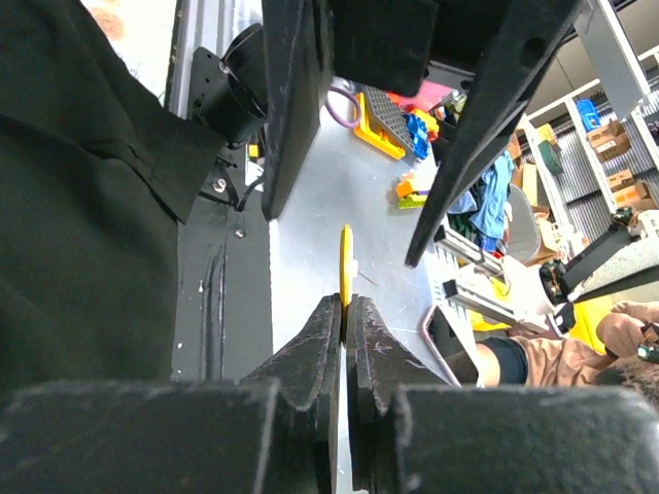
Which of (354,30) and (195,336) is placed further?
(195,336)

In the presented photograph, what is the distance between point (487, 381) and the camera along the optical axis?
84.9cm

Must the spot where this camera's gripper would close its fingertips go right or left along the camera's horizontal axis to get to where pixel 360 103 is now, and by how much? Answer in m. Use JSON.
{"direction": "right", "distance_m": 0.048}

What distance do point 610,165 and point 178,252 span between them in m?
3.79

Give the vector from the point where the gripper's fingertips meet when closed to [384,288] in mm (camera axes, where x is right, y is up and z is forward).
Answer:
(72, -39, 480)

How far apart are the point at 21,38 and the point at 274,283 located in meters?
0.30

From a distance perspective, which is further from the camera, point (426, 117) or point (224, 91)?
point (426, 117)

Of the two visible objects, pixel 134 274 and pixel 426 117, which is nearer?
pixel 134 274

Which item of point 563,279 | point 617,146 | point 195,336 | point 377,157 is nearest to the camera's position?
point 195,336

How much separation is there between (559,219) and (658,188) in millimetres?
683

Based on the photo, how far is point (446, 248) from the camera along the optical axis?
0.82 m

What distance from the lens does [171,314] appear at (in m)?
0.37

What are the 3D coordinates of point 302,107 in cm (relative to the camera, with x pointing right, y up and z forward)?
(-1.0, 5.1, 16.2)

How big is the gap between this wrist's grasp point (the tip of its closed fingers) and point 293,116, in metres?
0.07

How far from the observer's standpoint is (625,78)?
70.1cm

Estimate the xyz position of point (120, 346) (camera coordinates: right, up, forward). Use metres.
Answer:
(-0.153, -0.073, 0.333)

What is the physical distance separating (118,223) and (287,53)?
262 mm

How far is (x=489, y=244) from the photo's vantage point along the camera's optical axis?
3.980 feet

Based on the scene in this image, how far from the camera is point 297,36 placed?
5.66 inches

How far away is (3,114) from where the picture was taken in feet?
1.05

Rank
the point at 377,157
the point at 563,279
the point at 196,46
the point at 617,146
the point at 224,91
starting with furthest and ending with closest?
the point at 617,146 > the point at 563,279 > the point at 377,157 > the point at 196,46 > the point at 224,91

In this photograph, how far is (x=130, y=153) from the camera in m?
0.37

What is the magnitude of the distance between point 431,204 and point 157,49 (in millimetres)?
452

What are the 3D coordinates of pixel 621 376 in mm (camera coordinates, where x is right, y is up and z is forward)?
(651, -288, 938)

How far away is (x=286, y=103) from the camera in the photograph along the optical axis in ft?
0.50

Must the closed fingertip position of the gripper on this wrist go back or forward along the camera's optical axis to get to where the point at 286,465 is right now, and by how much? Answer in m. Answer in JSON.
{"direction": "back", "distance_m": 0.105}

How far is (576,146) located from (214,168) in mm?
3903
